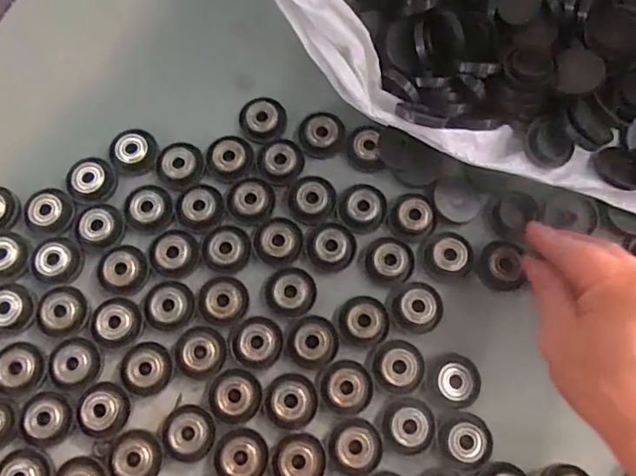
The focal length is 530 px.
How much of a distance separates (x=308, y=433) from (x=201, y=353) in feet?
0.27

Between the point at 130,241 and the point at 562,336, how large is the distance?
10.29 inches

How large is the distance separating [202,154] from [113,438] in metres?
0.19

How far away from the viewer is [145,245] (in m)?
0.34

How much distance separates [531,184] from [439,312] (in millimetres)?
106

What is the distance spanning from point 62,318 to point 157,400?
0.08 metres

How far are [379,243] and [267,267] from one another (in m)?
0.07

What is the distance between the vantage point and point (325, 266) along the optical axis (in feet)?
1.12

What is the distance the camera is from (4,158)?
0.36 meters

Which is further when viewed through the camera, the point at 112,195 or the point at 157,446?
the point at 112,195

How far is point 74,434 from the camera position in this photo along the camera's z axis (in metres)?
0.32

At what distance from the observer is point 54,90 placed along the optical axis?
0.37m

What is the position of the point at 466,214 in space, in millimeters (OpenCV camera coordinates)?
(98, -15, 350)

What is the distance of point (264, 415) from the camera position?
320mm

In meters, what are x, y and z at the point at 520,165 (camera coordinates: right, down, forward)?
(0.127, -0.045, 0.331)

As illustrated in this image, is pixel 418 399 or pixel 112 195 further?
pixel 112 195

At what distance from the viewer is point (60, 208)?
1.145 ft

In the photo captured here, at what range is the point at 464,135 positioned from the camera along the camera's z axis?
0.33m

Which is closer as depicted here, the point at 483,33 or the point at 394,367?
the point at 394,367

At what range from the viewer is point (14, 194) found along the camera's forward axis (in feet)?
1.15

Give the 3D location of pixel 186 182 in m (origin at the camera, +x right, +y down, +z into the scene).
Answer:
(-0.088, -0.037, 0.352)
